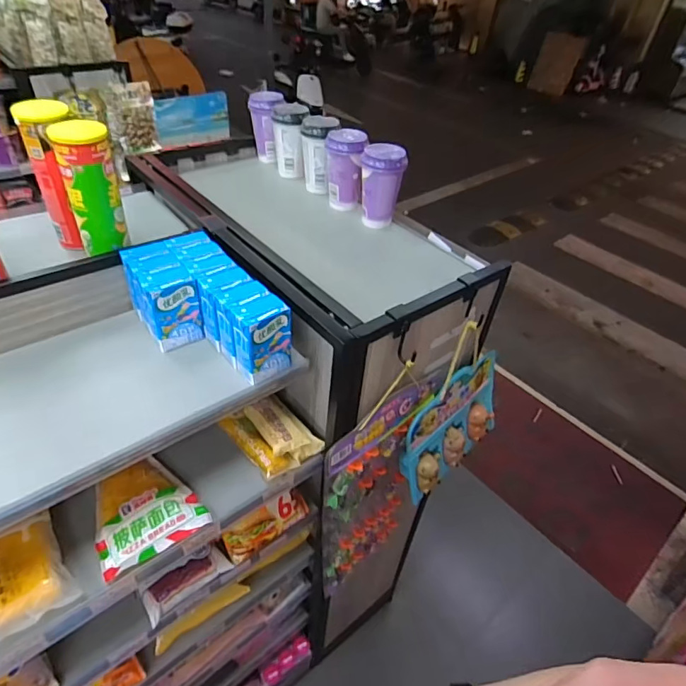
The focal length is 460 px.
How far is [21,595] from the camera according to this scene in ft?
1.76

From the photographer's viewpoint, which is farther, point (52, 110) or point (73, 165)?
point (52, 110)

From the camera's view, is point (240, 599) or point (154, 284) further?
point (240, 599)

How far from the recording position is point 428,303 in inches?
25.47

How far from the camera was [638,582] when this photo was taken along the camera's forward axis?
2230 millimetres

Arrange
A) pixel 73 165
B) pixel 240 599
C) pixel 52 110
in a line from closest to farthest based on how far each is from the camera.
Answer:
pixel 73 165 → pixel 52 110 → pixel 240 599

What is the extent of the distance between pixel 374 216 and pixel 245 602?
79.9 cm

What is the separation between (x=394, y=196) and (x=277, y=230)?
289 millimetres

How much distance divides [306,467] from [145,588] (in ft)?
1.00

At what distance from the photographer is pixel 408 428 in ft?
2.53

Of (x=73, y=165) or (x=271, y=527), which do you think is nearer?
(x=73, y=165)

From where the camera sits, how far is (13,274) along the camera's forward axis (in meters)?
0.67

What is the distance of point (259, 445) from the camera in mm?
731

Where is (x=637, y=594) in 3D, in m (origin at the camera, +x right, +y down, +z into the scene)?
(1.386, 1.183, 2.185)

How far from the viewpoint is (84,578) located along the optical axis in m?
0.59

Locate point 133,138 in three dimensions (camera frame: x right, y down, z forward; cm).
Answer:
(-73.4, -71.4, 162.5)

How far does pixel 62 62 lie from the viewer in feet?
5.05

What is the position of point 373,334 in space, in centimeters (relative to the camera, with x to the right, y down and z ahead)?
(4.0, -1.1, 59.9)

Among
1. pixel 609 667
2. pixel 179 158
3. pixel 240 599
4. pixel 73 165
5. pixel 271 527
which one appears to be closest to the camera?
pixel 609 667

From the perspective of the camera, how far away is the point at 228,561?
30.58 inches

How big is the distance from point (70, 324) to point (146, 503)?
286mm

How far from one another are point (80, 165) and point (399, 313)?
1.514 feet

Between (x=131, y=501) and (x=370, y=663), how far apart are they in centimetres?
135.4
